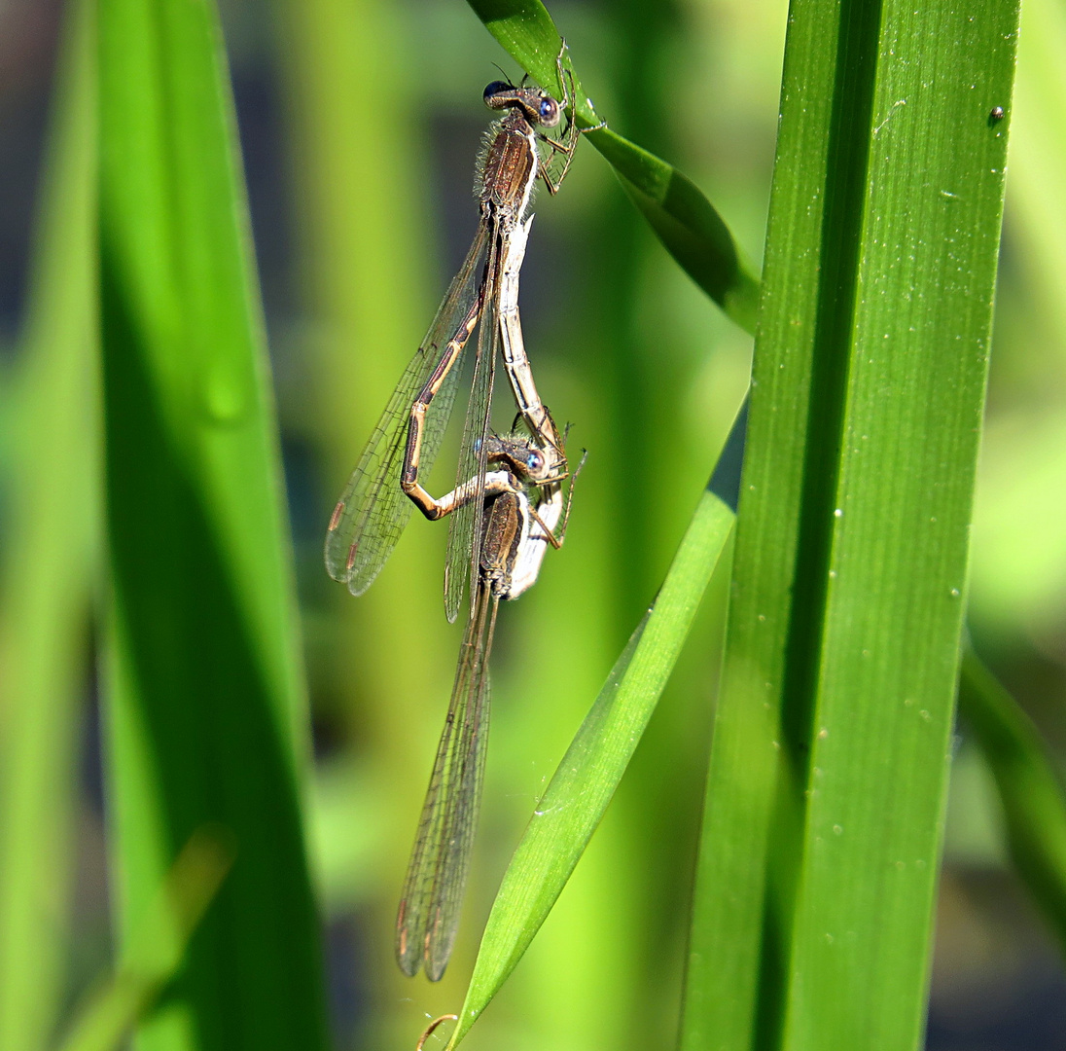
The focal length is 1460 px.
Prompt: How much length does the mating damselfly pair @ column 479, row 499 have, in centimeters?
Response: 4.8

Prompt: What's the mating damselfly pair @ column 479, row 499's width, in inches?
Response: 0.5

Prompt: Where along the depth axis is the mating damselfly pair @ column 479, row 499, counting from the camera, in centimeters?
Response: 7.5

